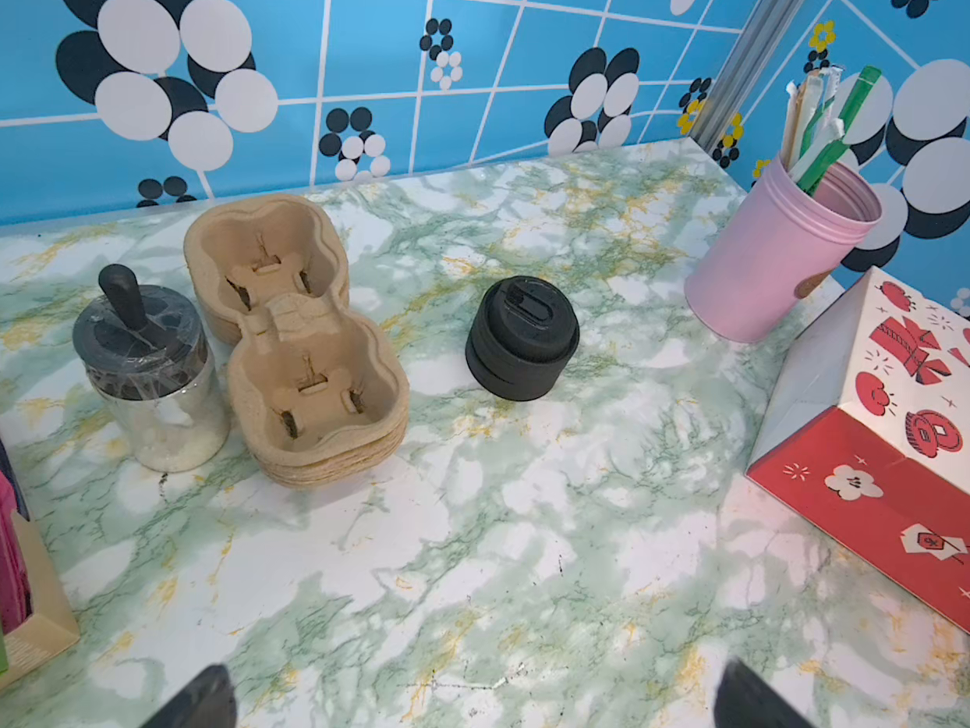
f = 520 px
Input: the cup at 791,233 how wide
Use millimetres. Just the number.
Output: 100
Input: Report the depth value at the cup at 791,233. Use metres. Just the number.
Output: 0.478
